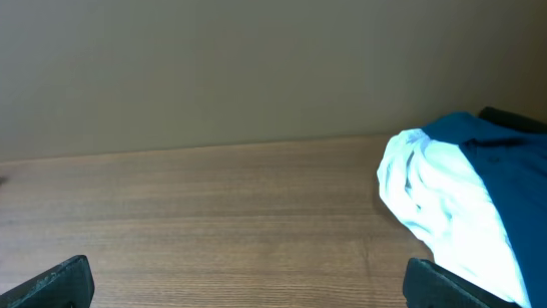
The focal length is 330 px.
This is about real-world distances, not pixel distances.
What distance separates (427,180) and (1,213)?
0.64m

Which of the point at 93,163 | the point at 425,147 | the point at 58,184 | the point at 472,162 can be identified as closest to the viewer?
the point at 472,162

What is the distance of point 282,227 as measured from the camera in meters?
0.40

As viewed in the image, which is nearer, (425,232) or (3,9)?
(425,232)

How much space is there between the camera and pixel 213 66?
56.8 centimetres

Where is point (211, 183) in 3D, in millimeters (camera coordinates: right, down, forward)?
(-98, 46, 512)

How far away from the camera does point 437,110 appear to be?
1.975 feet

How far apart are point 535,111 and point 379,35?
1.055ft

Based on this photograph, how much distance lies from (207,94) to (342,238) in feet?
1.18

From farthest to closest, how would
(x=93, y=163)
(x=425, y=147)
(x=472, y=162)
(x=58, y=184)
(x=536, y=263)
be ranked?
(x=93, y=163), (x=58, y=184), (x=425, y=147), (x=472, y=162), (x=536, y=263)

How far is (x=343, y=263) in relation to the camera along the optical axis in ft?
1.12

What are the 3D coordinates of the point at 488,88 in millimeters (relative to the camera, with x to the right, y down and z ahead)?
(371, -113, 580)

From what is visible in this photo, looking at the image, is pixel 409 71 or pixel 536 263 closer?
pixel 536 263

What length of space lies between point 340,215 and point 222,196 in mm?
170

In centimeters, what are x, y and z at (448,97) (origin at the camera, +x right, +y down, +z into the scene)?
(30.8, -9.9, 58.9)

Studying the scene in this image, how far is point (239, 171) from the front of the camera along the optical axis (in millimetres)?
542

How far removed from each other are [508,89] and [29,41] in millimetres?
849

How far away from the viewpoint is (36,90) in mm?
599

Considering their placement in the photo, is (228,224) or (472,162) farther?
(472,162)

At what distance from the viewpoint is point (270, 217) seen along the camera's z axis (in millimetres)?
421

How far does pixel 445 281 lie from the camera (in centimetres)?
8.0

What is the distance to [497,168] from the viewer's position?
0.43 m

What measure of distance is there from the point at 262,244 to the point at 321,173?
176mm
